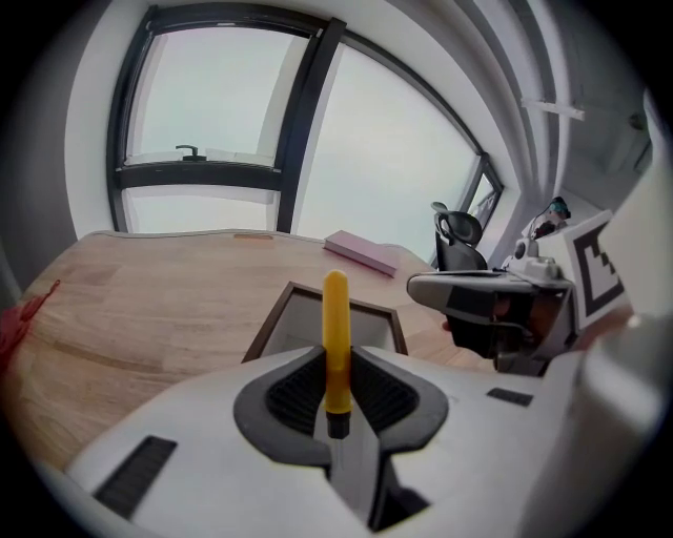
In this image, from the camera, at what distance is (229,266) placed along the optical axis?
30.5 centimetres

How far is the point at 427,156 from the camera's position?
933 mm

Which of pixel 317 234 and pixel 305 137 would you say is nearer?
pixel 305 137

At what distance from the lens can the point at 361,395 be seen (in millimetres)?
83

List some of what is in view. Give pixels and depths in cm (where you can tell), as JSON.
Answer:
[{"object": "screwdriver", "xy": [334, 314], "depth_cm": 10.7}, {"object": "container", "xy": [301, 324]}]

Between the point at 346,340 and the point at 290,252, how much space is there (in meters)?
0.357

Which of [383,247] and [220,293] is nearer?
[220,293]

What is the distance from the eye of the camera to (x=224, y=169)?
0.552 m

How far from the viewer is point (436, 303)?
0.121m

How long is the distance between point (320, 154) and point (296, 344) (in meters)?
0.878

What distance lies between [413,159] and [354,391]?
1.303 meters

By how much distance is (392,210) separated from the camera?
110.3 centimetres

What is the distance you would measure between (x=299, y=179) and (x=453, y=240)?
31.02 inches

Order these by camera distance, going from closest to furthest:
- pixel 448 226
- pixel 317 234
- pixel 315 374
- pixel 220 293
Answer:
pixel 315 374 → pixel 220 293 → pixel 448 226 → pixel 317 234

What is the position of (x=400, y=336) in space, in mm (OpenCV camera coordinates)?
(62, 65, 140)

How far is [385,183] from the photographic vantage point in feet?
3.132

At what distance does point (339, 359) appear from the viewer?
99 mm

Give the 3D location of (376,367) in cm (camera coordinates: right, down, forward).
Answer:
(2.1, 5.1, 7.3)
